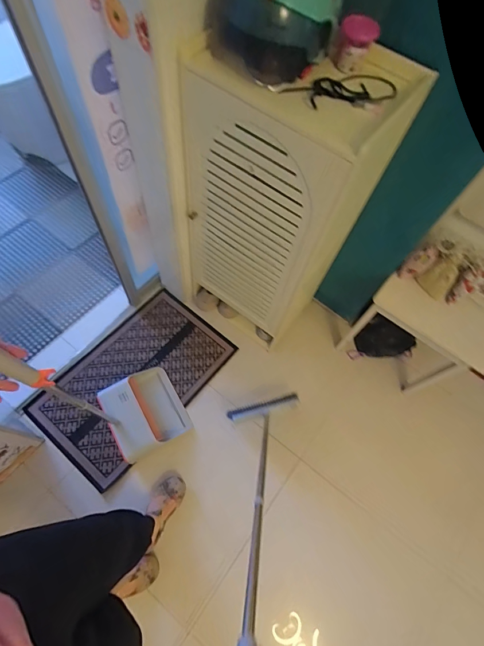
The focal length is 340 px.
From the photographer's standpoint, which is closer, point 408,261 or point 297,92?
point 297,92

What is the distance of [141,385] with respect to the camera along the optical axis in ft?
4.235

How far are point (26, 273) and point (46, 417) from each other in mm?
729

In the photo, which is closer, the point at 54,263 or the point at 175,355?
the point at 175,355

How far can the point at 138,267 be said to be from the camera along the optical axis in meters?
1.428

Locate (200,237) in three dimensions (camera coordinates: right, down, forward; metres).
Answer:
(-0.137, -0.283, 1.108)

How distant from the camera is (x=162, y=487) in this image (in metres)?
1.159

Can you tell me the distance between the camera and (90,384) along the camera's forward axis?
1.328m

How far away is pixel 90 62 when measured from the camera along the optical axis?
0.687m

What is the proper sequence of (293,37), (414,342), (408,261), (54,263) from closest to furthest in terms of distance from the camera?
1. (293,37)
2. (408,261)
3. (414,342)
4. (54,263)

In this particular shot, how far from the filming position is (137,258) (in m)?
1.387

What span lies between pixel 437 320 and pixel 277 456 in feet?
2.423

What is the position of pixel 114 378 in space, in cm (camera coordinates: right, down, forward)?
(-51.1, 22.3, 135.1)

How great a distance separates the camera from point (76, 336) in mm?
1438

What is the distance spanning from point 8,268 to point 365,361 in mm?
1690

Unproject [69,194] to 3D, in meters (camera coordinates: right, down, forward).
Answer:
(-0.904, -0.670, 1.756)

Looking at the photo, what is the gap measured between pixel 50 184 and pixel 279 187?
162.1 cm

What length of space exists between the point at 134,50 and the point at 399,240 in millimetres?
1065

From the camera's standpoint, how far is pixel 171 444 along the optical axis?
124.3 centimetres

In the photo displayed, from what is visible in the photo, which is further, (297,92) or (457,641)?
(457,641)

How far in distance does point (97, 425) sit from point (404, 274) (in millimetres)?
1215

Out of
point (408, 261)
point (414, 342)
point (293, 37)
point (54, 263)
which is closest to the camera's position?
point (293, 37)

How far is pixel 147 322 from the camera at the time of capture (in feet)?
4.838
